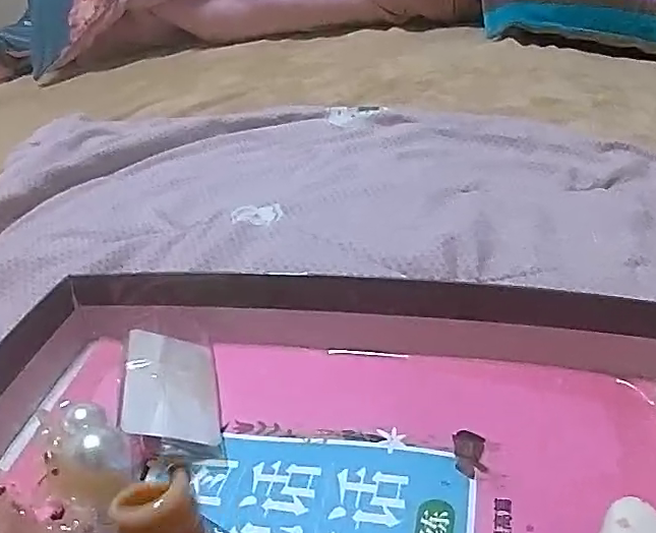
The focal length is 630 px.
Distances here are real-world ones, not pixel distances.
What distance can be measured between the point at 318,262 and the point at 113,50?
1.053m

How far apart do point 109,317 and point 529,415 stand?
207 millimetres

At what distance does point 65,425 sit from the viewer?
0.203m

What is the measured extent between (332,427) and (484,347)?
8.1 centimetres

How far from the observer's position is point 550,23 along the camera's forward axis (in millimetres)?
969

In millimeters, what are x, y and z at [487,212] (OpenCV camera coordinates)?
(104, -38, 399)

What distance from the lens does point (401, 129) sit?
1.741ft

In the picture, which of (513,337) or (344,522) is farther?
(513,337)

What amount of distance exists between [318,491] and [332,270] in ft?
0.498

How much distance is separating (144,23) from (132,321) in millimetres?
1046

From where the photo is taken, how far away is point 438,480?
213 mm

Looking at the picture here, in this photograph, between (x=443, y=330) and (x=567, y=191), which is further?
(x=567, y=191)

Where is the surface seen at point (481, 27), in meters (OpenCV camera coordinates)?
(0.315, -0.478, 1.151)

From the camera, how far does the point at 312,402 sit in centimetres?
25.8

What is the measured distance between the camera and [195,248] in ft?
1.227

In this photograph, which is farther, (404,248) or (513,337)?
(404,248)

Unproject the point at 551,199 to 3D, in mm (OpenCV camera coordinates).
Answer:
(156, -52, 415)

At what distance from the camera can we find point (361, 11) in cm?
115.1

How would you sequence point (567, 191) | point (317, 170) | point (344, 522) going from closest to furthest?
point (344, 522) < point (567, 191) < point (317, 170)

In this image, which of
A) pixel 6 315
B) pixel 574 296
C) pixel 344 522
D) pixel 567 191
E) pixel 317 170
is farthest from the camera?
pixel 317 170

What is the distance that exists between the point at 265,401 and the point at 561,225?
0.760ft

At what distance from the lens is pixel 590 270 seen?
33.4 centimetres

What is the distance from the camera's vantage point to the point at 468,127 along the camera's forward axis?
541 mm
